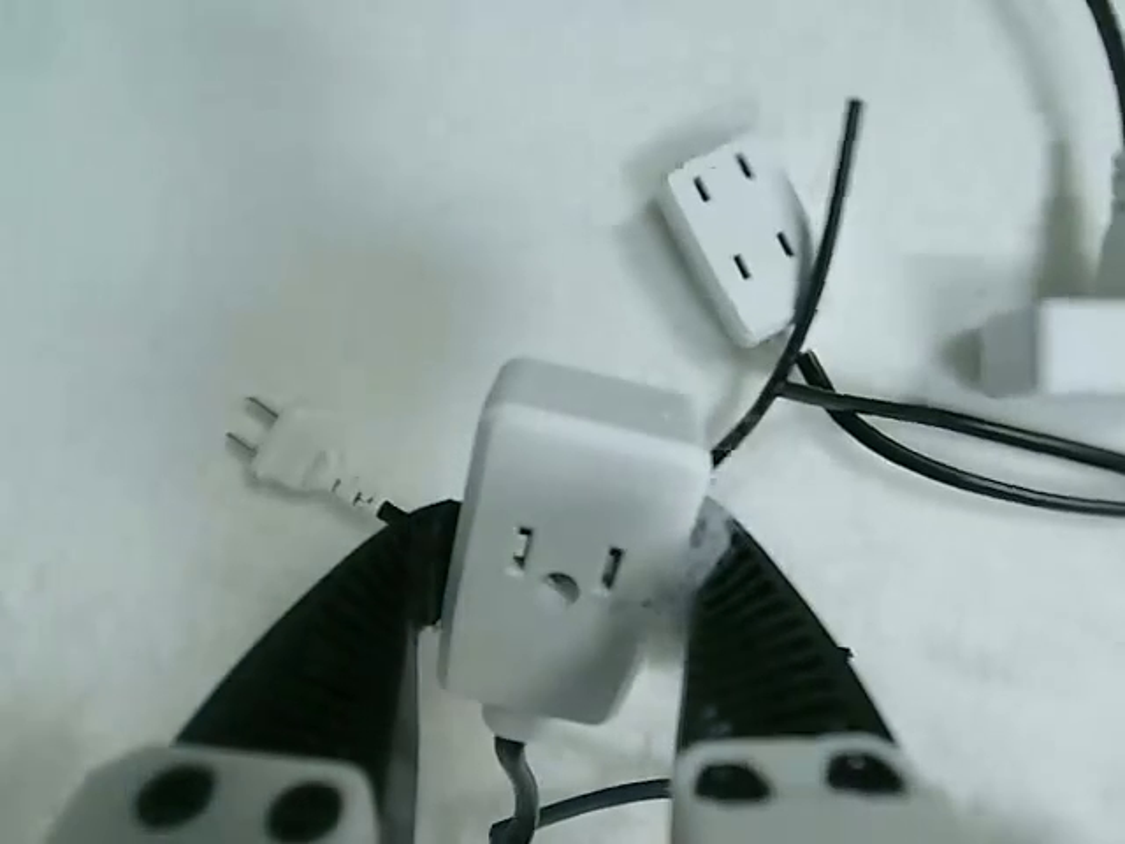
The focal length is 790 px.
Question: how long is the white outlet socket at column 554, row 477 actually, not in the image
1) 0.027m
2) 0.109m
3) 0.054m
Answer: 3)

Question: Quick one: is the white outlet socket at column 554, row 477 under 0.07m wide?
1) No
2) Yes
Answer: 2)

Question: What depth would a depth sensor at the camera report for the white outlet socket at column 554, row 477?
1) 0.065m
2) 0.109m
3) 0.039m
Answer: 2)

